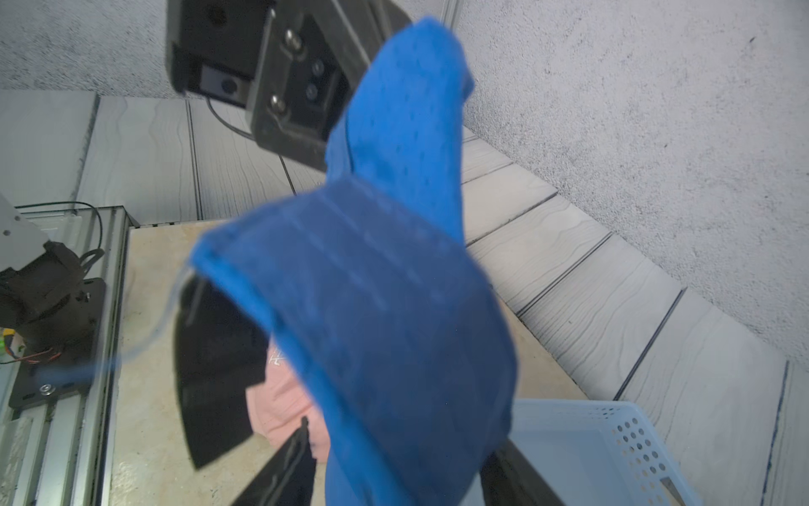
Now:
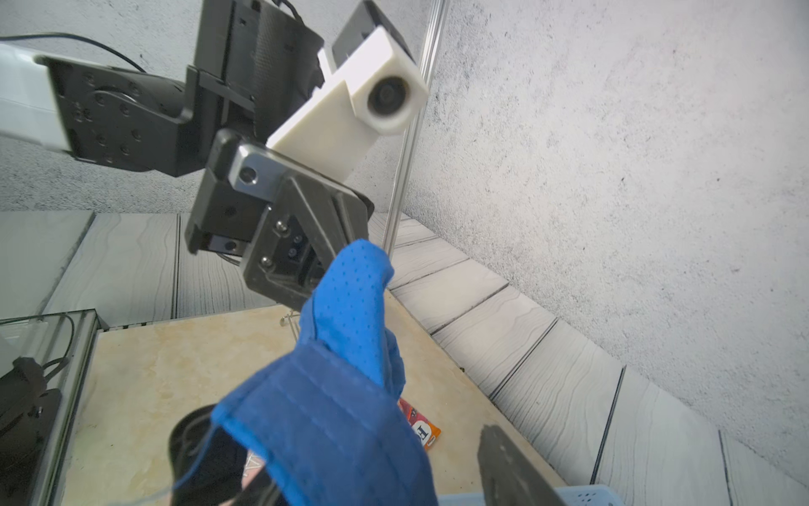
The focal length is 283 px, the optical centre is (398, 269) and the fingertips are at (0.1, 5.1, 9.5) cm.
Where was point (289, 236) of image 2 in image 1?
[305, 59]
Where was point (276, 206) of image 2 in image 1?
[281, 6]
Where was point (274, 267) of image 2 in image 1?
[289, 114]
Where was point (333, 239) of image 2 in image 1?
[369, 47]
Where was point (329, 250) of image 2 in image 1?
[364, 64]
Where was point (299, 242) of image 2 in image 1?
[320, 75]
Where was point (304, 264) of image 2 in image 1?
[329, 112]
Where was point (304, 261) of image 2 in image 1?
[329, 108]
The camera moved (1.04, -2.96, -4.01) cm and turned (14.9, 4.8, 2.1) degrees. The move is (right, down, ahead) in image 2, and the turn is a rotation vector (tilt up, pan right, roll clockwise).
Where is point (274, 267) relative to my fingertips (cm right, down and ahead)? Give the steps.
Match in image 1: (289, 114)
Lens distortion: small, but non-square pixels can throw off triangulation
Depth by eye ≈ 15.2 cm
Right of the camera = (x - centre x) × depth / focal length = (274 - 398) × 15.2 / 283 = -6.7 cm
Down from the camera = (y - centre y) × depth / focal length = (267 - 269) × 15.2 / 283 = -0.1 cm
Offset = (right, down, depth) - fingertips = (-6.7, -0.1, 15.2) - (0.1, 5.1, 9.5) = (-6.8, -5.2, 5.7) cm
If I closed now, would that point be between the fingertips? no
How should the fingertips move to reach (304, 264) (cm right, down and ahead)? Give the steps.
Match in image 1: (329, 112)
Lens distortion: small, but non-square pixels can throw off triangulation
Depth by eye ≈ 15.7 cm
Right of the camera = (x - centre x) × depth / focal length = (304 - 398) × 15.7 / 283 = -5.2 cm
Down from the camera = (y - centre y) × depth / focal length = (264 - 269) × 15.7 / 283 = -0.3 cm
Offset = (right, down, depth) - fingertips = (-5.2, -0.3, 15.7) - (0.1, 5.1, 9.5) = (-5.3, -5.4, 6.2) cm
If I closed now, would that point be between the fingertips? no
